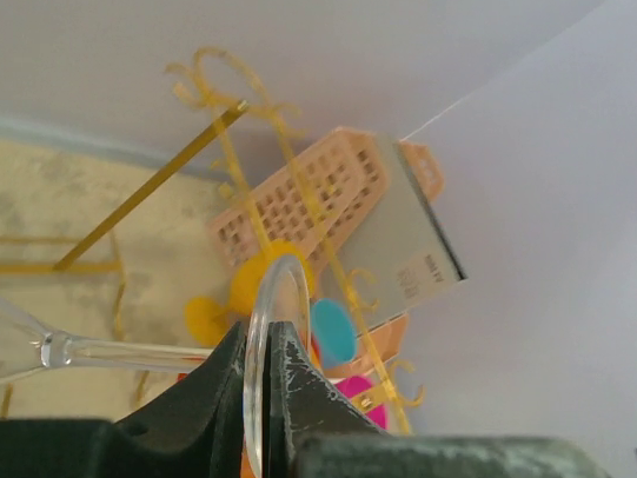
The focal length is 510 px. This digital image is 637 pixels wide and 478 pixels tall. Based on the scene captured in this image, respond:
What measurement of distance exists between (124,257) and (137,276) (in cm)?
3.0

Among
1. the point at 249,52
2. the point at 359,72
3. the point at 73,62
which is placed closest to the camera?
the point at 73,62

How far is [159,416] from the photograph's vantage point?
0.079 metres

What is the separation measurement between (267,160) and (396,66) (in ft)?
0.920

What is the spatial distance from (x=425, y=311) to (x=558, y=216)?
302mm

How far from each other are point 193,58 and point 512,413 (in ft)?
2.592

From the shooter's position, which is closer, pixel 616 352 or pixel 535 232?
pixel 616 352

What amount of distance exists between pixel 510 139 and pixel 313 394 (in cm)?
95.5

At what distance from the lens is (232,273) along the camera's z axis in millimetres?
777

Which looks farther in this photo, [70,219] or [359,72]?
[359,72]

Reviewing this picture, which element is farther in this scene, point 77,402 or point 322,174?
point 322,174

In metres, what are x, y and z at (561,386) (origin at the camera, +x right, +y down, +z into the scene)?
(0.410, 0.251, 0.871)

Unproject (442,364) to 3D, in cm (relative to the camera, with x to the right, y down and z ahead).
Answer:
(23.9, 24.4, 99.5)

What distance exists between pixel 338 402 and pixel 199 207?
747 millimetres

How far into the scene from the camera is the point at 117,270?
62.7 cm

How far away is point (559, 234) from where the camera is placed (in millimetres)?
891

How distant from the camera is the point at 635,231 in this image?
0.828m

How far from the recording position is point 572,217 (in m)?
0.882

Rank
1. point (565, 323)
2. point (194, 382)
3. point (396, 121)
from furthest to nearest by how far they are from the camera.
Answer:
point (396, 121), point (565, 323), point (194, 382)

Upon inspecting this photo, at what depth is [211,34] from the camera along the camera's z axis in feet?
1.986

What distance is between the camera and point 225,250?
78.2cm

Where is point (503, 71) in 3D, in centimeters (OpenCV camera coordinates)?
(34.4, -31.4, 96.6)

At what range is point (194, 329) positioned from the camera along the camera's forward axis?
673 millimetres
